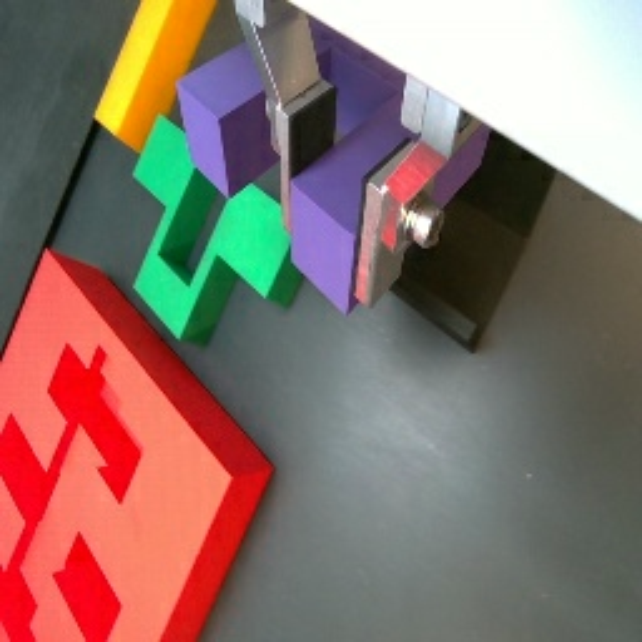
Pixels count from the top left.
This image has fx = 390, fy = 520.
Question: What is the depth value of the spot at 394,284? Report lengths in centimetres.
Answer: ~21.1 cm

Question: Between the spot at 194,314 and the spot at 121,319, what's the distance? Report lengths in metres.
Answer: ~0.065 m

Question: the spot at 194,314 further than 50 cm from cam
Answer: No

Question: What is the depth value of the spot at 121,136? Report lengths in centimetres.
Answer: ~33.8 cm

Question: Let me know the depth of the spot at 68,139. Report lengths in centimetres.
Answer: ~39.0 cm

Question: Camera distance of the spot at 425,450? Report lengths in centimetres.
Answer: ~23.8 cm

